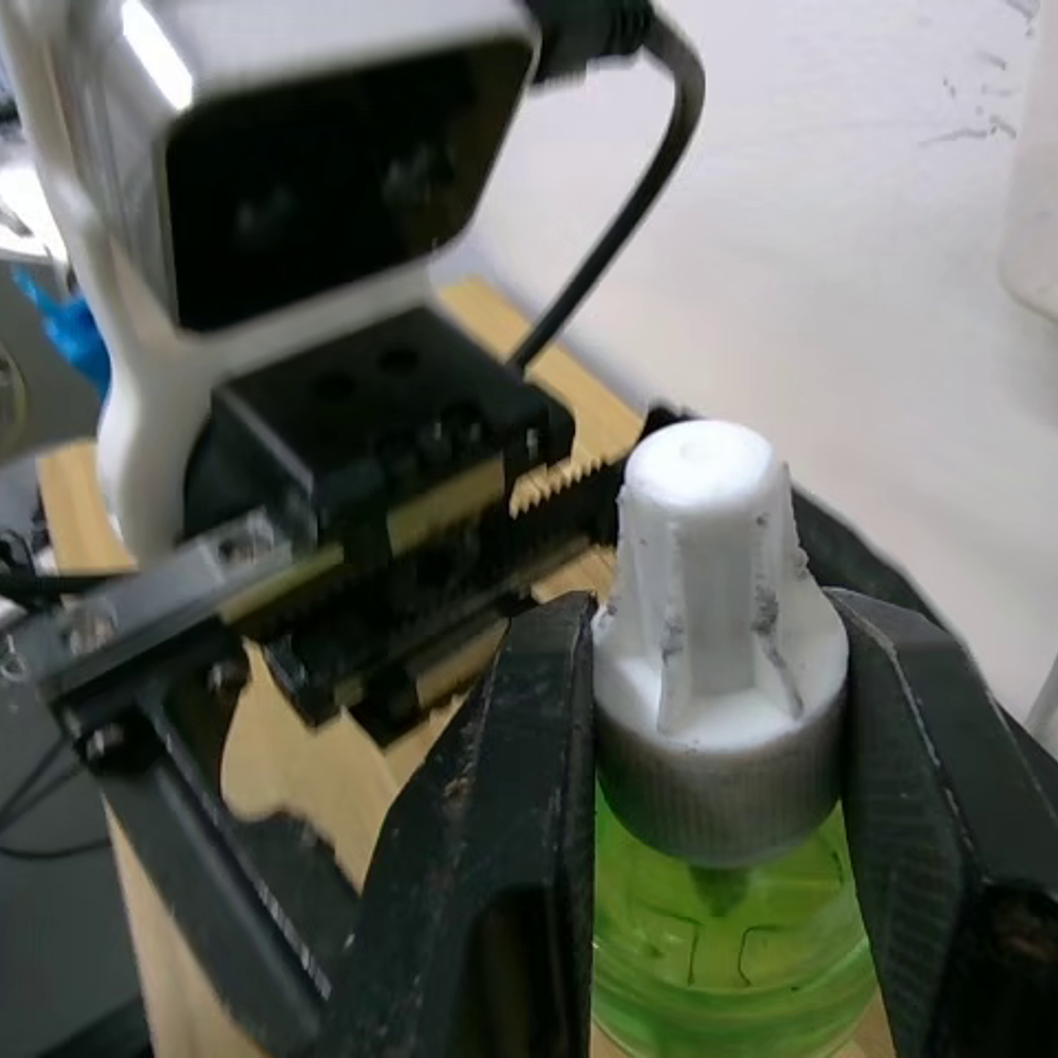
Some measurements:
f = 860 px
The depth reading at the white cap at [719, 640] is 7.6cm.
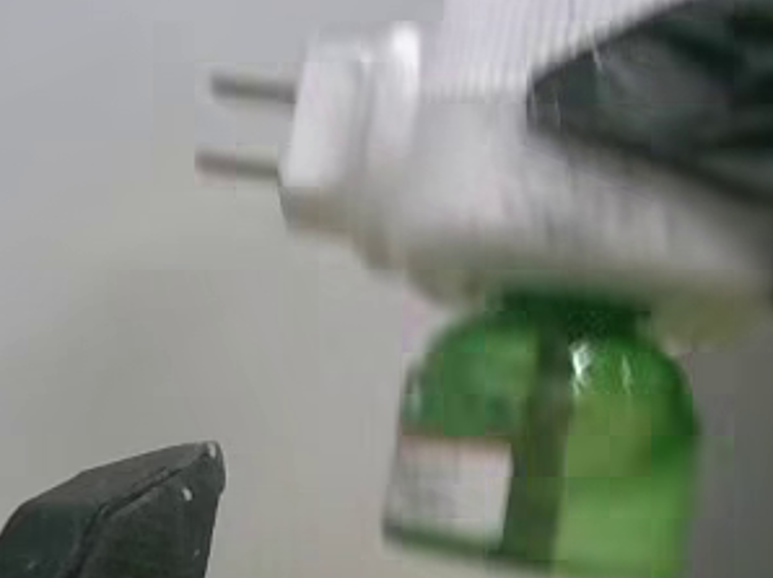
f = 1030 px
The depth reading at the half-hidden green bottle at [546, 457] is 11.9cm.
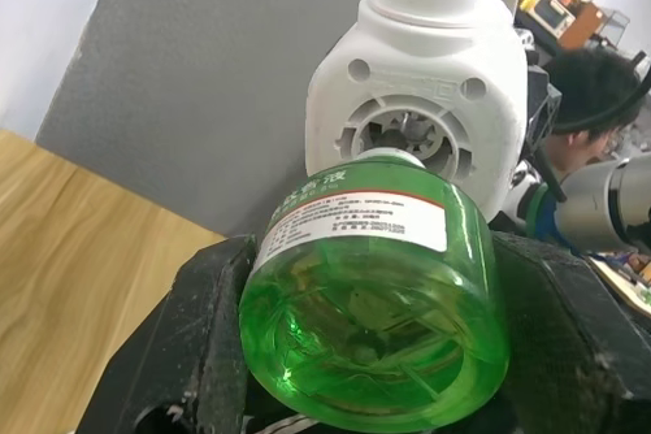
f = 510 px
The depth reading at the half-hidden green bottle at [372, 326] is 8.3cm.
